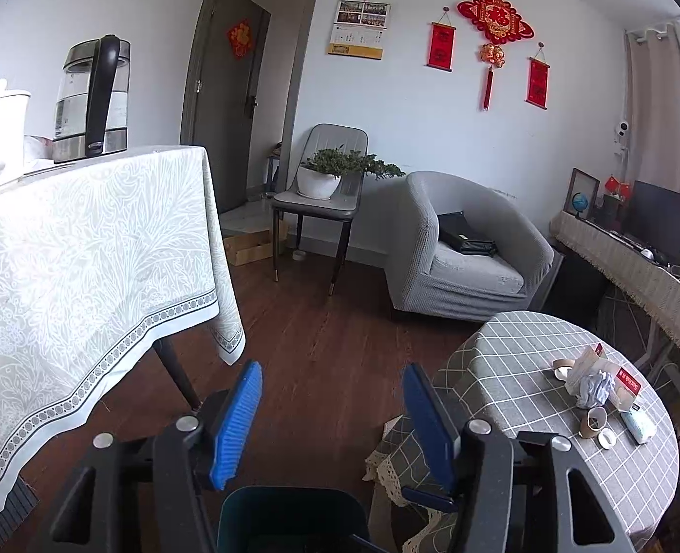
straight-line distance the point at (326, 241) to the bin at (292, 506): 1.6m
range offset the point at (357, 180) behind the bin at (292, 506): 1.2m
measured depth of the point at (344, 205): 1.4m
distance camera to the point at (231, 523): 0.3m
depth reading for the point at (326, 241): 1.9m
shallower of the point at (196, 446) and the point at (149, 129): the point at (196, 446)
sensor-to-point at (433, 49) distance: 1.3m
